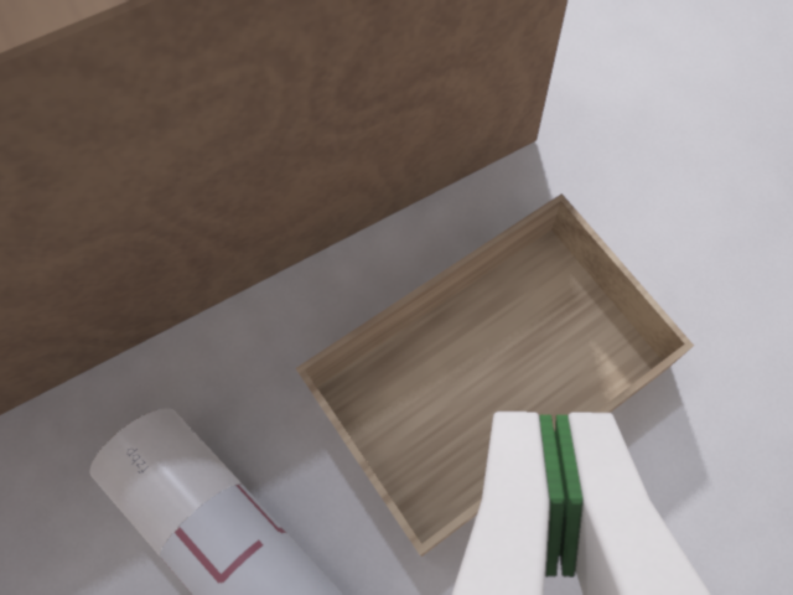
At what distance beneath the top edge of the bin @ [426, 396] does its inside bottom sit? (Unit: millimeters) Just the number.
16
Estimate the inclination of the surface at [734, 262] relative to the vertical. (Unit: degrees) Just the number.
90
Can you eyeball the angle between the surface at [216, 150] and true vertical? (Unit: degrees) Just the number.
0
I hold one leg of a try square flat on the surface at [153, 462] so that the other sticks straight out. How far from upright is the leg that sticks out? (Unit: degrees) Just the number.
11
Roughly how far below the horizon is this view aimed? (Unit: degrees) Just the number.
69
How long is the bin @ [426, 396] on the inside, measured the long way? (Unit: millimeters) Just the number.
72
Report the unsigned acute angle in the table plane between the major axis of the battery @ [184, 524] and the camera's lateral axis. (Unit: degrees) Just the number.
45
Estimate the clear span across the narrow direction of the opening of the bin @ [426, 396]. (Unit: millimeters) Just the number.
45
